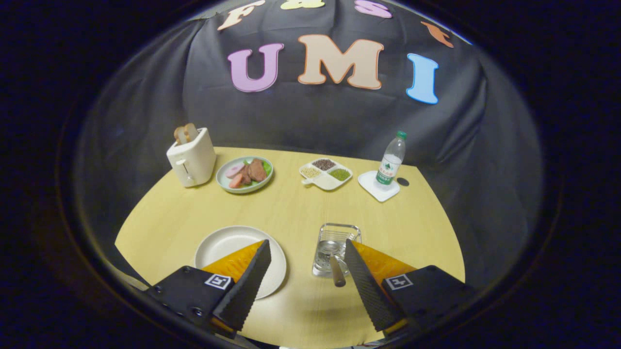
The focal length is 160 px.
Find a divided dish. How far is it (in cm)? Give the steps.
Location: (325, 174)
Endpoints: (301, 166), (347, 181)
Span in the image = √((347 - 301)² + (181 - 166)²) = 48 px
Physical span ≈ 17.4 cm
Distance = focal length · physical span / span in the image = 160 · 17.4 / 48 = 58.0 cm
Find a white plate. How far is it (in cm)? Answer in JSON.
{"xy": [228, 247], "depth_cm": 30.3}
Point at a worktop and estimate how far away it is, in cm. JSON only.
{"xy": [291, 203], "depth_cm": 44.9}
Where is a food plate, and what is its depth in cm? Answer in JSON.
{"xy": [245, 173], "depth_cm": 50.6}
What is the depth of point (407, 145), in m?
0.623
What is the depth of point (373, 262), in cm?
9.5
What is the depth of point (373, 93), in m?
0.509
